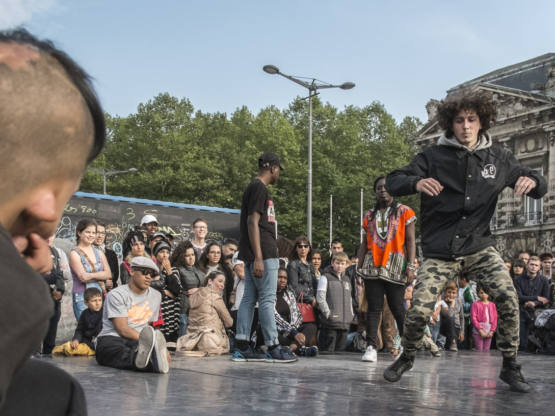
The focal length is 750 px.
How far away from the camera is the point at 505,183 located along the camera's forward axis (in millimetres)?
5827

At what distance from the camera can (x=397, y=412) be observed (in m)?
4.25

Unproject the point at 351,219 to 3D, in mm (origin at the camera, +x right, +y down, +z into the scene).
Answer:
(4501, 679, 45328)

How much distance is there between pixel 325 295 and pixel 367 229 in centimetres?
274

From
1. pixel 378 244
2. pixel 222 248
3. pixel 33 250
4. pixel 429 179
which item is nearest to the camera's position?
pixel 33 250

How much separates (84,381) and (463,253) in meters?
2.98

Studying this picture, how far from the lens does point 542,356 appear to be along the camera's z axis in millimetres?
10639

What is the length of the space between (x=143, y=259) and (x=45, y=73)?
687 cm

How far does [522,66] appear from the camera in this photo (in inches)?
1712

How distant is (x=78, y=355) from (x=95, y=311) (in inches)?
23.5

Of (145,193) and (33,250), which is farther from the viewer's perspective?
(145,193)

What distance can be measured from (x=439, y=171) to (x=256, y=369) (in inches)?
95.5

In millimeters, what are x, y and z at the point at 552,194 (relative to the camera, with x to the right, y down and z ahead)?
(13965, -697, 37777)

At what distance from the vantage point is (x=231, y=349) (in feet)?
33.3

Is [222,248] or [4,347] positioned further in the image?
[222,248]

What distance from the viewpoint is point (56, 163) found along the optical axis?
3.74 ft

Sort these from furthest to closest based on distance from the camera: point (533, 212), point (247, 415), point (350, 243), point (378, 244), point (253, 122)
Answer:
point (253, 122) → point (350, 243) → point (533, 212) → point (378, 244) → point (247, 415)

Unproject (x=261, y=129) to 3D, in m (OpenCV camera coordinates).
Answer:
(-1.09, -5.31, 50.90)

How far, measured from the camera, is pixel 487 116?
5959 mm

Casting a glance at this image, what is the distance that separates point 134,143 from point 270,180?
4582cm

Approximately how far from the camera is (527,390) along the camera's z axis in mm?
5299

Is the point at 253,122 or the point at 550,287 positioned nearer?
the point at 550,287

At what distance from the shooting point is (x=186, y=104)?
174 ft
